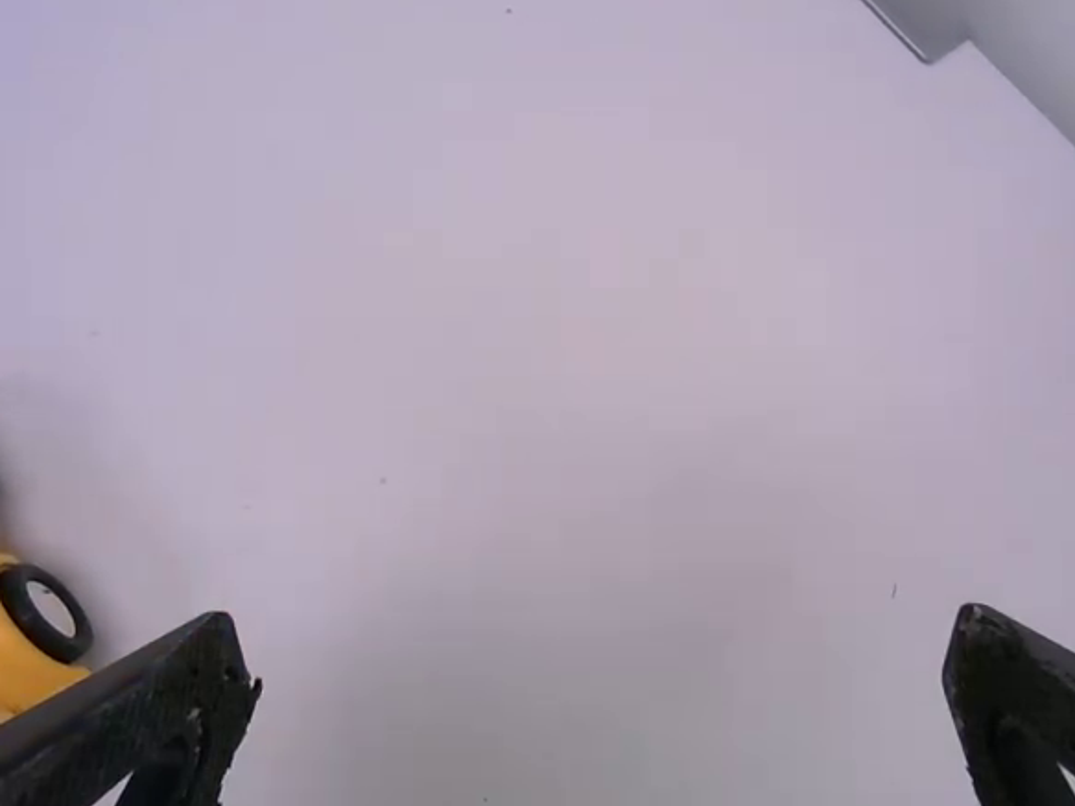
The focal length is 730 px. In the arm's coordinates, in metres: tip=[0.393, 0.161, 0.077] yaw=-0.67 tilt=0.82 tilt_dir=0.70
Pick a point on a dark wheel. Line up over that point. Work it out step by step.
Dark wheel: at (43, 607)
Going straight down, the gripper lands at: (514, 649)
Gap right in the picture ~ -0.112 m
Gap up in the picture ~ 0.009 m
Picture right, in the arm's axes = (cos(yaw), sin(yaw)) = (cos(-0.67), sin(-0.67)) = (0.784, -0.621)
Picture up, in the arm's axes = (-sin(yaw), cos(yaw)) = (0.621, 0.784)
Move = gap right * picture right + gap up * picture up = -0.112 * (0.784, -0.621) + 0.009 * (0.621, 0.784) = (-0.082, 0.077) m
Target = tip + move = (0.393, 0.161) + (-0.082, 0.077) = (0.311, 0.238) m
Length of the move = sqrt((-0.082)**2 + 0.077**2) = 0.112 m
Lined up already (within 0.02 m)? 0.112 >= 0.02, so no
